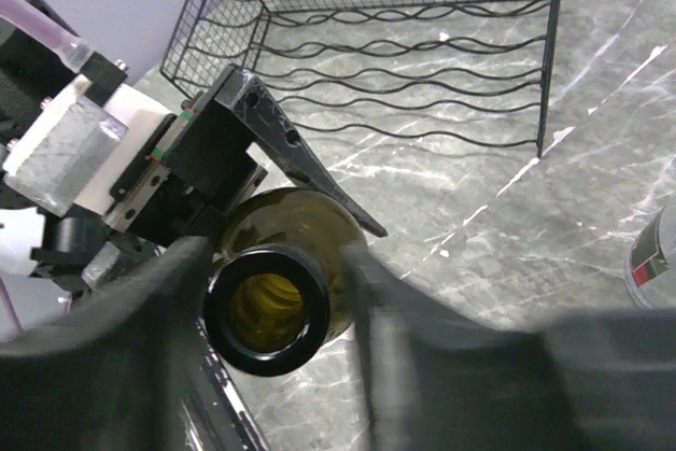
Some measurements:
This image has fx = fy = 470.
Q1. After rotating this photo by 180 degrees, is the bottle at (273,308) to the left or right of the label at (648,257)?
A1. right

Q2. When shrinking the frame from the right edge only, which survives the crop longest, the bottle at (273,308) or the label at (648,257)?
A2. the bottle

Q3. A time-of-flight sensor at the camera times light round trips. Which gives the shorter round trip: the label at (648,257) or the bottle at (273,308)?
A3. the bottle

